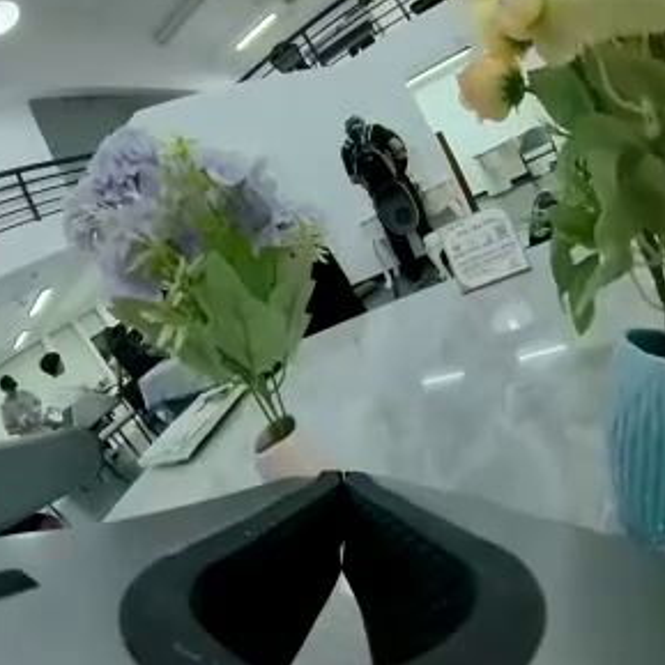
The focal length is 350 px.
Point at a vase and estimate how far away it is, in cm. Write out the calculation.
Location: (286, 454)
Opposite edges: (255, 468), (309, 441)
Size in the image = √((309 − 255)² + (468 − 441)²) = 60 px
Real size ≈ 3.4 cm
Distance from the camera = focal length × real size ÷ size in the image = 350 × 3.4 ÷ 60 = 19.8 cm
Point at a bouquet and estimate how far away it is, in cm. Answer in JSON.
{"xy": [205, 258], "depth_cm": 15.5}
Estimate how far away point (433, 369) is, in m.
0.412
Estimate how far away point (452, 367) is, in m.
0.393
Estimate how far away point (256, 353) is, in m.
0.181
